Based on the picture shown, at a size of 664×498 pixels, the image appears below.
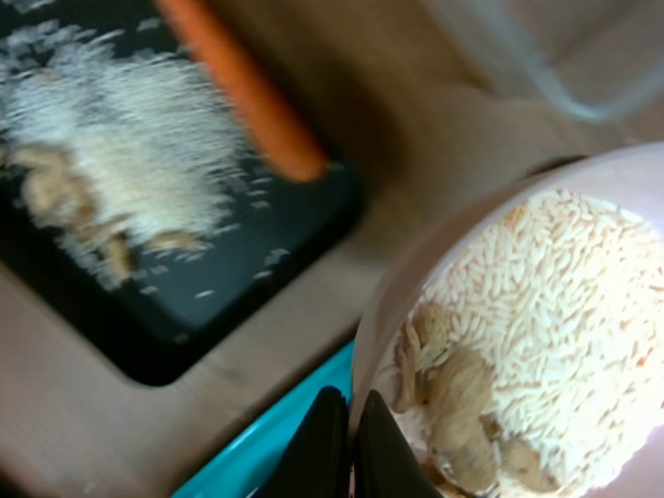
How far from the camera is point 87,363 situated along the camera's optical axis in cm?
31.8

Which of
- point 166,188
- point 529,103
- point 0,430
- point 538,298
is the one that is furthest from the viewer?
point 0,430

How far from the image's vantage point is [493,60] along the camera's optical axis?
25.2 centimetres

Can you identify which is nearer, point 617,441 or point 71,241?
point 617,441

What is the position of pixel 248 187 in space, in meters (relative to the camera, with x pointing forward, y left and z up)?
(0.276, 0.051, 0.037)

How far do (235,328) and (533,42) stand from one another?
0.25 m

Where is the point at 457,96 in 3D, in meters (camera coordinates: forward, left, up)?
(0.258, -0.073, 0.089)

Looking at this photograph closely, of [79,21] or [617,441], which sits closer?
[617,441]

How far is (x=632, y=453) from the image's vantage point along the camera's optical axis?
0.13 meters

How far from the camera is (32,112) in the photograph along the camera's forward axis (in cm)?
27.2

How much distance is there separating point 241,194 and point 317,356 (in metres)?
0.12

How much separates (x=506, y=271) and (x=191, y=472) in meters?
0.31

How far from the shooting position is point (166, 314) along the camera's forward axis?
0.30m

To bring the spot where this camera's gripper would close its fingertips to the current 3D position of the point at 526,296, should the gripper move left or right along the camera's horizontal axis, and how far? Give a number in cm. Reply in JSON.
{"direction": "right", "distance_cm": 5.0}

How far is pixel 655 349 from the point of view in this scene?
0.12m

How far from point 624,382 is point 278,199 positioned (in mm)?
204

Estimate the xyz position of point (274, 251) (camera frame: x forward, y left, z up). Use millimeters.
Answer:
(287, 36, -1)

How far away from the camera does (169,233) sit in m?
0.29

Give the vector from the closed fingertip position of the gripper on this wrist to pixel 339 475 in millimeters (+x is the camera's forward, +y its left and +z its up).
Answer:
(-28, 2, 0)

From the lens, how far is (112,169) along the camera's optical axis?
0.28m

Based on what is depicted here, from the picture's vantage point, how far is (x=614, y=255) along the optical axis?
0.12 meters

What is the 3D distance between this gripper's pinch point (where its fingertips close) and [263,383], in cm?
23.2

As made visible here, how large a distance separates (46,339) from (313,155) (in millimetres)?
229

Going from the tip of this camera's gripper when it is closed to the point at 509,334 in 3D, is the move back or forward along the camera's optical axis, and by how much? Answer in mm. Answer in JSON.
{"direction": "forward", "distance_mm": 26}

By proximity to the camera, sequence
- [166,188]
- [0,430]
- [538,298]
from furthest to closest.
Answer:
[0,430]
[166,188]
[538,298]

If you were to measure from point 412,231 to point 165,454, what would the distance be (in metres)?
0.24

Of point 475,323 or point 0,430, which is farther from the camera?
point 0,430
